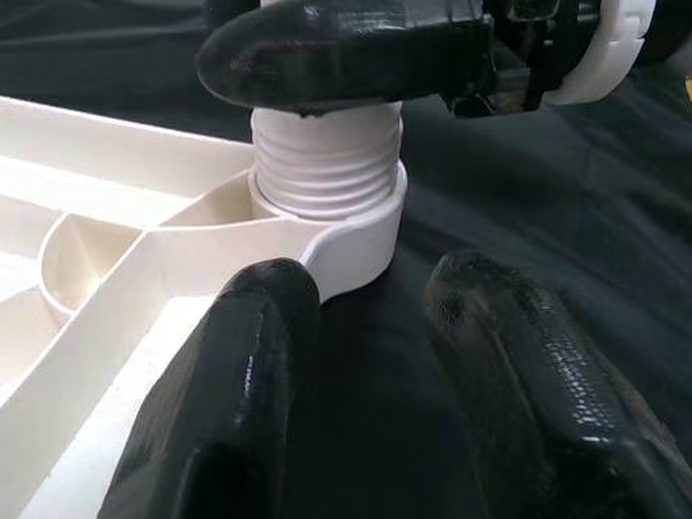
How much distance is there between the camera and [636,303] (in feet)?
0.704

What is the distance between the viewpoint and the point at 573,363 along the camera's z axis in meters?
0.063

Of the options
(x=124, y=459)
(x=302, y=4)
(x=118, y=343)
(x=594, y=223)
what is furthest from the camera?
(x=594, y=223)

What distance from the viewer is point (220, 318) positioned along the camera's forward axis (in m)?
0.072

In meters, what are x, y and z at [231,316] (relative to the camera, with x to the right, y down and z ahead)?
(-0.015, 0.008, 0.072)

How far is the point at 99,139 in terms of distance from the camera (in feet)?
0.706

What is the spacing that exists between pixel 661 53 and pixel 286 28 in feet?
0.342

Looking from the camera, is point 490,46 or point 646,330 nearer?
point 490,46

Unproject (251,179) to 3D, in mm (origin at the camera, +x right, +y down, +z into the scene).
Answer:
(-33, -28, 188)

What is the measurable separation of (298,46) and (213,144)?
9.6cm

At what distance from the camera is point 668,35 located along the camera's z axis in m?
0.145

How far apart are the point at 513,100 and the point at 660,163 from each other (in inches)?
6.98

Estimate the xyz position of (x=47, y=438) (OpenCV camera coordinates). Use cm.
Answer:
(-7.8, 4.7, 14.0)

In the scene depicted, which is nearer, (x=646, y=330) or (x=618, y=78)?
(x=618, y=78)

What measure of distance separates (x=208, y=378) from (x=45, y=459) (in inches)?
4.22

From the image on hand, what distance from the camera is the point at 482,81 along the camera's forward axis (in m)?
0.136

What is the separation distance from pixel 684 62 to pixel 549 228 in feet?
0.316

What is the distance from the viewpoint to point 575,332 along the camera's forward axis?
6.8 centimetres

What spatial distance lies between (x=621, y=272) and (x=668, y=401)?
0.058m

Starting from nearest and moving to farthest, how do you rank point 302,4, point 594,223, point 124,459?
point 124,459 < point 302,4 < point 594,223

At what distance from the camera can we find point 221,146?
205 millimetres

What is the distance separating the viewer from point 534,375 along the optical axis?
0.208ft

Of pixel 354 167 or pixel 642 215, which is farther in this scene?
pixel 642 215
